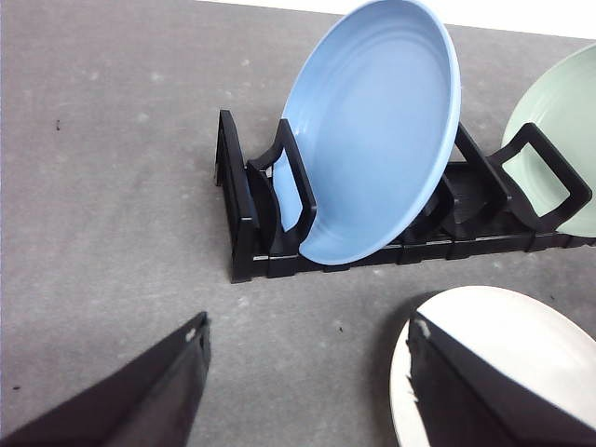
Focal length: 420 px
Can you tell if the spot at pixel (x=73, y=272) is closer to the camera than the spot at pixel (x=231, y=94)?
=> Yes
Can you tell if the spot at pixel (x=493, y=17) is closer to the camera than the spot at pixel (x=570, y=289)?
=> No
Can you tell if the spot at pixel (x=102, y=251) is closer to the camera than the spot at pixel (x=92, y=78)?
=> Yes
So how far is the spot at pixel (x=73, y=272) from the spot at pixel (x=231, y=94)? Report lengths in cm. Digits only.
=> 27.5
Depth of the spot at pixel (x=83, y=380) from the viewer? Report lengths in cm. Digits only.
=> 27.2
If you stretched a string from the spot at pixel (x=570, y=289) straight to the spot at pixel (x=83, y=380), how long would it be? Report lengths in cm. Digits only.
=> 42.7
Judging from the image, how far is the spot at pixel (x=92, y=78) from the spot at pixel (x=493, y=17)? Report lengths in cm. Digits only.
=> 68.4
